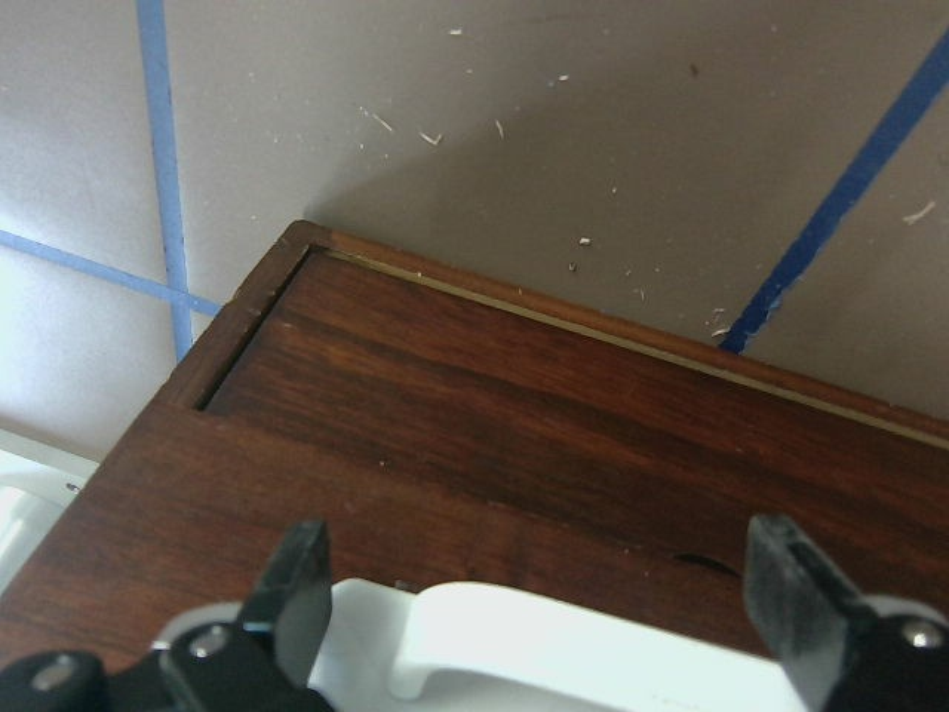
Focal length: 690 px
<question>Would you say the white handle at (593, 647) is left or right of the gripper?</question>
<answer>right</answer>
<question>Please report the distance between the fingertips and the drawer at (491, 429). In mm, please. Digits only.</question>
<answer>76</answer>
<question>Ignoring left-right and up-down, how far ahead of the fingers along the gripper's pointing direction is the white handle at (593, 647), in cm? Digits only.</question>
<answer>0.5</answer>
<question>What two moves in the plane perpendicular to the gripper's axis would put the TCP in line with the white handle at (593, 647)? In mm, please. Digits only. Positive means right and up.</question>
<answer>[15, -36]</answer>
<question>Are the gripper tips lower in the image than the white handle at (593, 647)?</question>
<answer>no</answer>
